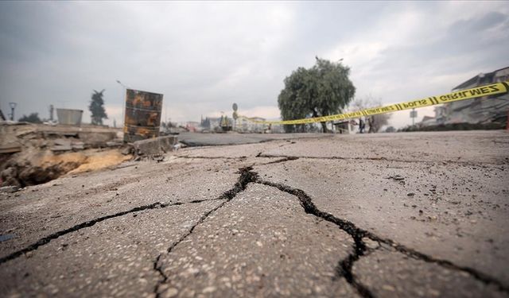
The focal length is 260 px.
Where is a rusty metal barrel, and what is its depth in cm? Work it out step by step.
Location: (141, 115)
Edges: (137, 140), (145, 91)
Apparent size = √((145 − 137)² + (140 − 91)²) = 50 px
Actual size ≈ 85.3 cm
Depth = focal length × actual size / apparent size = 260 × 85.3 / 50 = 443.6 cm
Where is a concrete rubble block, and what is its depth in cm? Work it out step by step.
Location: (155, 145)
Edges: (134, 149), (177, 141)
Apparent size = √((177 − 134)² + (149 − 141)²) = 44 px
Actual size ≈ 59.8 cm
Depth = focal length × actual size / apparent size = 260 × 59.8 / 44 = 353.4 cm
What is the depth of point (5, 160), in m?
4.370
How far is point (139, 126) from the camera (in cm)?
450.7
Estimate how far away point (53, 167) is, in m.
4.015
